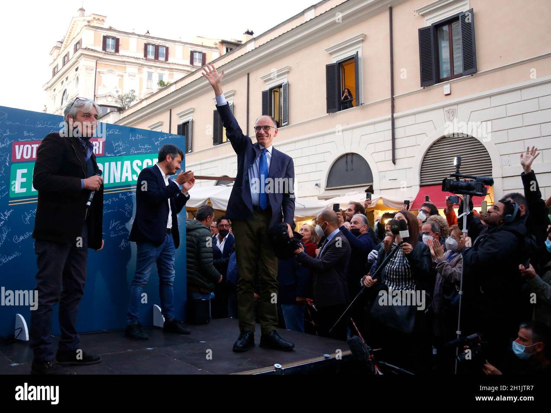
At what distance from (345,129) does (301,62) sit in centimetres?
351

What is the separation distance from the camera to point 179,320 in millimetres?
4943

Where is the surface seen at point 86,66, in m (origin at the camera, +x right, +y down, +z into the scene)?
(-17.77, -13.15, 40.61)

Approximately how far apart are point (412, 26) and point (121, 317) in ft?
38.4

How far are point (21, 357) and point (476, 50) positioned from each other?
11.9 meters

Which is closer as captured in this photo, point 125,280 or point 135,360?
point 135,360

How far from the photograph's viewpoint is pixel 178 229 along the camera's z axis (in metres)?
4.57

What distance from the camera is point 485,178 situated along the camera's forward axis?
14.6 feet

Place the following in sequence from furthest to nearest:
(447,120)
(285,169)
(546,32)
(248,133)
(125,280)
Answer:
1. (248,133)
2. (447,120)
3. (546,32)
4. (125,280)
5. (285,169)

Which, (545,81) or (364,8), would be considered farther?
(364,8)

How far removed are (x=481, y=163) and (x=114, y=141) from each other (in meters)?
9.48

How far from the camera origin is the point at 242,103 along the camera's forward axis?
18.3 meters

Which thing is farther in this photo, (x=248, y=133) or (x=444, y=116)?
(x=248, y=133)

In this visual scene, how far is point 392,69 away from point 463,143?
126 inches

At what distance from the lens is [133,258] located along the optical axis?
4785mm

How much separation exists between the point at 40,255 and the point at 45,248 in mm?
74

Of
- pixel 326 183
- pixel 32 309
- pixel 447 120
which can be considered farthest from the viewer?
pixel 326 183

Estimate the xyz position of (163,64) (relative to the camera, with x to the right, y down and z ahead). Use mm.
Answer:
(-11523, -14603, 44284)

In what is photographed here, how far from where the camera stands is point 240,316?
3462 mm

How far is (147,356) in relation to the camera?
3.30 m

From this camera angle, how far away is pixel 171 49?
45.2 m

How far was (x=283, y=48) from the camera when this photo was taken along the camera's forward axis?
1641 centimetres

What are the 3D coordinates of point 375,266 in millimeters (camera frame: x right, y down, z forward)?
(1008, 604, 4366)
